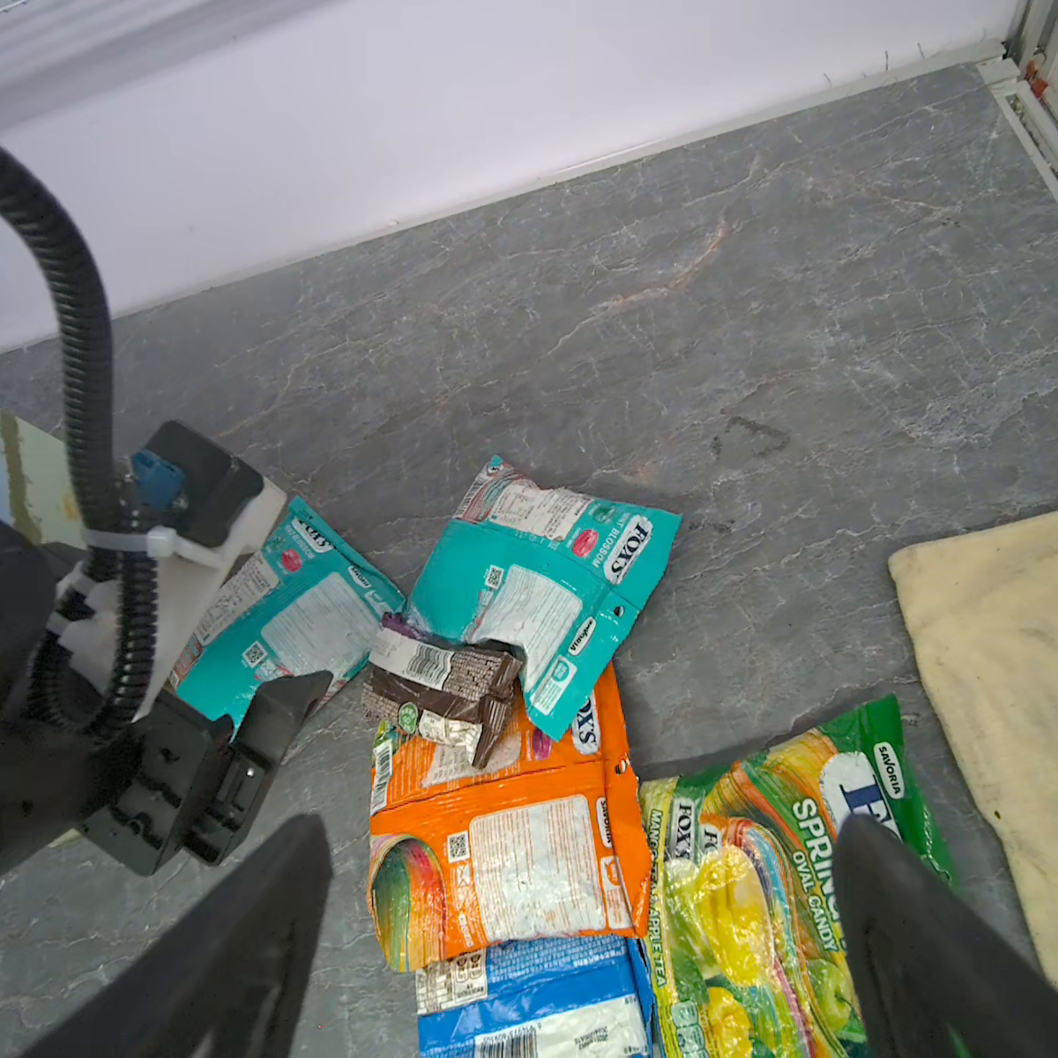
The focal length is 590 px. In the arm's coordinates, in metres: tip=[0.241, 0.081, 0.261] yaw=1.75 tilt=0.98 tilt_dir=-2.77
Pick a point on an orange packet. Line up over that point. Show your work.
Orange packet: at (508, 853)
Going straight down, the gripper lands at: (697, 844)
Offset right in the picture: about -0.092 m
Offset up in the picture: about -0.004 m
Picture right, in the arm's axes = (cos(yaw), sin(yaw)) = (cos(1.75), sin(1.75)) = (-0.178, 0.984)
Picture up, in the arm's axes = (-sin(yaw), cos(yaw)) = (-0.984, -0.178)
Move = offset right * picture right + offset up * picture up = -0.092 * (-0.178, 0.984) + (-0.004) * (-0.984, -0.178) = (0.020, -0.090) m
New position = tip + move = (0.241, 0.081) + (0.020, -0.090) = (0.261, -0.009) m
Length of the move = sqrt(0.020^2 + (-0.090)^2) = 0.092 m
Lined up before the move (within 0.02 m)? 0.092 >= 0.02, so no
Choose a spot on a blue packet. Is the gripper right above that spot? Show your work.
Blue packet: at (543, 570)
Going straight down, the gripper lands at: (697, 844)
Offset right in the picture: about -0.070 m
Offset up in the picture: about 0.126 m
Picture right, in the arm's axes = (cos(yaw), sin(yaw)) = (cos(1.75), sin(1.75)) = (-0.178, 0.984)
Picture up, in the arm's axes = (-sin(yaw), cos(yaw)) = (-0.984, -0.178)
Move = offset right * picture right + offset up * picture up = -0.070 * (-0.178, 0.984) + 0.126 * (-0.984, -0.178) = (-0.112, -0.091) m
New position = tip + move = (0.241, 0.081) + (-0.112, -0.091) = (0.129, -0.010) m
Length of the move = sqrt((-0.112)^2 + (-0.091)^2) = 0.144 m
Lined up (within 0.02 m)? 0.144 >= 0.02, so no
